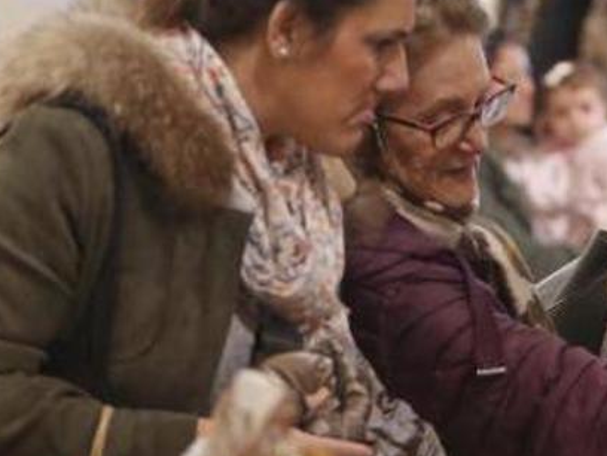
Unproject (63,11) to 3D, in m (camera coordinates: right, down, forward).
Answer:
(-0.25, -0.22, 3.26)

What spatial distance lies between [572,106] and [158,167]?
564cm

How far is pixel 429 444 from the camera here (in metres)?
3.28

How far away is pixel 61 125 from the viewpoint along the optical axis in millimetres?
3062

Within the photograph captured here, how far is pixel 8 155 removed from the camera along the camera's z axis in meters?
3.05

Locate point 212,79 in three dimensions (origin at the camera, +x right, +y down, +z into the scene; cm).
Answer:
(-9, -15, 314)

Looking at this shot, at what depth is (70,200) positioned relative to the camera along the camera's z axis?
3040 mm

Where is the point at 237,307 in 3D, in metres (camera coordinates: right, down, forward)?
(-0.07, 0.08, 3.15)

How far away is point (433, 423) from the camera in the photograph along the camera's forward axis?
3373mm

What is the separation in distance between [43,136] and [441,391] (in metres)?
0.55

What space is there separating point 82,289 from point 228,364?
0.58 feet

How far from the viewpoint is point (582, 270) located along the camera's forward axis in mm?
3871

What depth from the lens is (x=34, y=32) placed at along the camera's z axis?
10.4 feet

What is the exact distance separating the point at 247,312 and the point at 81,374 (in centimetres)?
18

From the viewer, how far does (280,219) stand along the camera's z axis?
3.15 metres

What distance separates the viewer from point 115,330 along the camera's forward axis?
10.1 feet
